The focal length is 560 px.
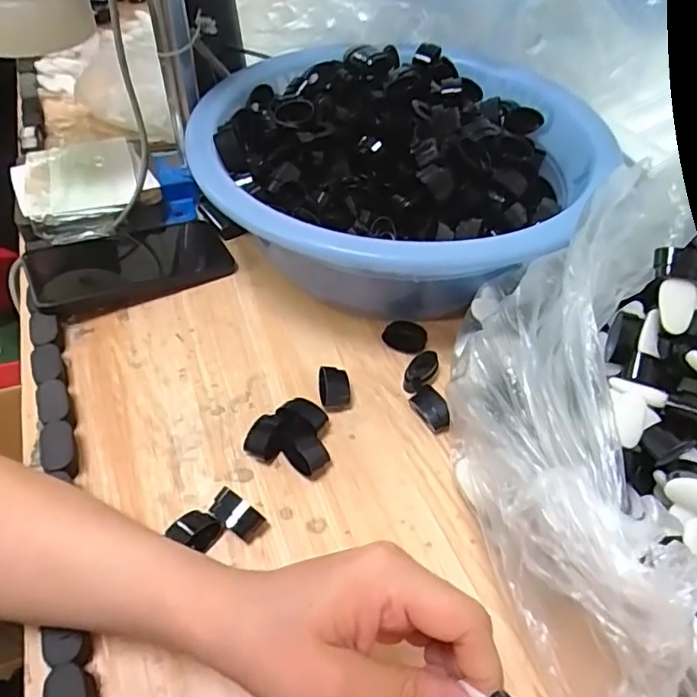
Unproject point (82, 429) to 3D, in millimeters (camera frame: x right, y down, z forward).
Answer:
(-185, 57, 390)

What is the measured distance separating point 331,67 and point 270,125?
0.128 metres

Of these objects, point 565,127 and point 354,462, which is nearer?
point 354,462

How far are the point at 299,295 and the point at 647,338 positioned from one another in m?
0.267

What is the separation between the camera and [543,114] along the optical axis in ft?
1.818

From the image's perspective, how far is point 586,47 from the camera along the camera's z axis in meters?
0.522

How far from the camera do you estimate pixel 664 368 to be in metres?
0.357

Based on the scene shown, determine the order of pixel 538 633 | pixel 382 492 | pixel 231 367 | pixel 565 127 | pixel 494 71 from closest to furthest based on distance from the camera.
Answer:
pixel 538 633 → pixel 382 492 → pixel 231 367 → pixel 565 127 → pixel 494 71

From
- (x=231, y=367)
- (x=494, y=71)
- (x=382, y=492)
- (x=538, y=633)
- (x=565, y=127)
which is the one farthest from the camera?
(x=494, y=71)

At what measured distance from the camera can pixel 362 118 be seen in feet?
1.760

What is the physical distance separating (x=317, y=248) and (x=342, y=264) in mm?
24

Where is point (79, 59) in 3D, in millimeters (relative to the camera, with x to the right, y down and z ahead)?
(-415, -446, 862)

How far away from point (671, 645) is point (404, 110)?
494 mm

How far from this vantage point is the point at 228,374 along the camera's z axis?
1.407 feet

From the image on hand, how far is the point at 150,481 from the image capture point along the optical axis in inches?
14.25

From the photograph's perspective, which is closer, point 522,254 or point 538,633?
point 538,633

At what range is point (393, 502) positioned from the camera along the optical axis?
35.9 cm

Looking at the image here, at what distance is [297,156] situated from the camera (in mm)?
497

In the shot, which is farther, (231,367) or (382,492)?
(231,367)

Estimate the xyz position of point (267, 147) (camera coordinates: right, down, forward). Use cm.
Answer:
(-7.1, -17.8, 49.4)

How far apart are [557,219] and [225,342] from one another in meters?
0.269

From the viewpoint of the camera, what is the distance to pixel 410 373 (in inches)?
16.44

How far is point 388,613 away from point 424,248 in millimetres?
230
